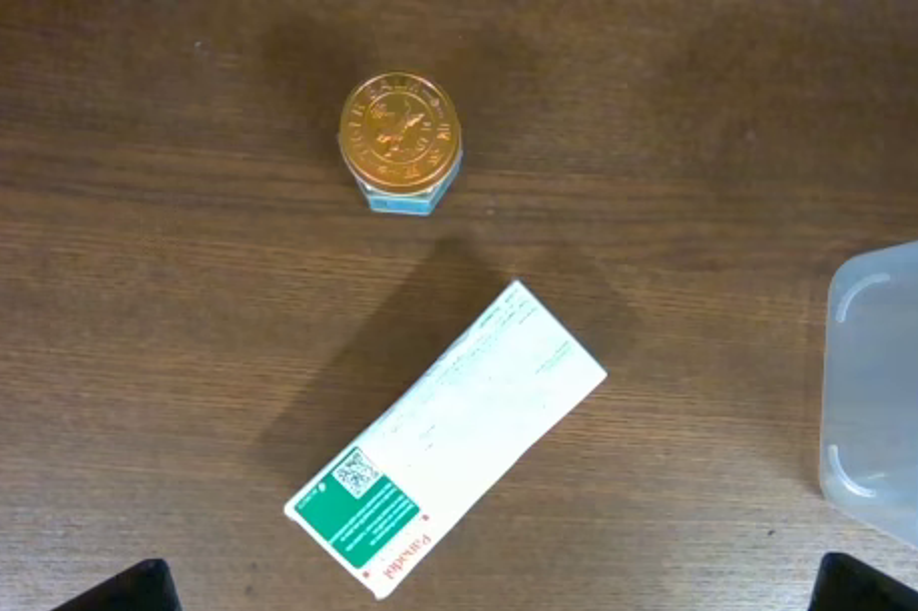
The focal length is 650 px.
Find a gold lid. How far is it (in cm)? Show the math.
Position in the image: (399, 127)
Edge pixels: (339, 133), (460, 133)
Span in pixels = 460 - 339 = 121 px
Real span ≈ 3.9 cm
Depth = focal length * real span / span in pixels = 650 * 3.9 / 121 = 21.0 cm
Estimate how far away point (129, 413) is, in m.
0.256
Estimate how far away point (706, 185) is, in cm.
28.0
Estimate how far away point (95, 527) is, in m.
0.256
